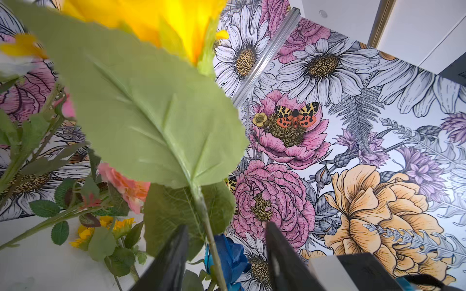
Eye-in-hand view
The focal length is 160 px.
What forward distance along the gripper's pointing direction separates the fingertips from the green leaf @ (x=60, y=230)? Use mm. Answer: Around 79 millimetres to go.
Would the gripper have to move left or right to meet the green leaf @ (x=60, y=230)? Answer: I'd say left.
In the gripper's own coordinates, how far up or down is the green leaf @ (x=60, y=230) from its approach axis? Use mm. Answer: Go 109 millimetres down.
